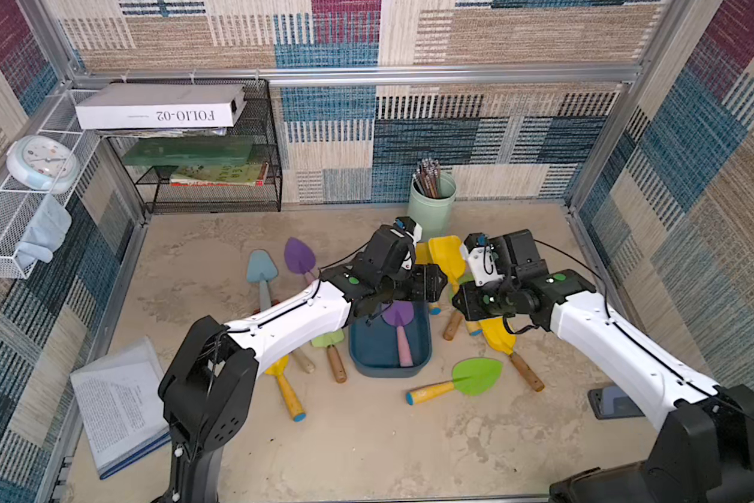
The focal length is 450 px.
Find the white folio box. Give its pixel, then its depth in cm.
(136, 105), 81.3 cm
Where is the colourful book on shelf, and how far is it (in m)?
(254, 175), 1.023 m
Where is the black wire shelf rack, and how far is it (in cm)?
(236, 168), 104.4 cm
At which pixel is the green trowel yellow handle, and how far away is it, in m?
(471, 376), 0.930 m
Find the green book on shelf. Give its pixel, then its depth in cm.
(143, 150), 103.0 cm
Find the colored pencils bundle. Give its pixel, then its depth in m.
(428, 175), 1.052 m
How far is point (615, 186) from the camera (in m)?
1.098
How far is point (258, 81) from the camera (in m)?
0.939
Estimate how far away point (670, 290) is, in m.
0.925
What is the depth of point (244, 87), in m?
0.943
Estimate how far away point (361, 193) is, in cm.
124.6
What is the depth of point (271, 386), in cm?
91.7
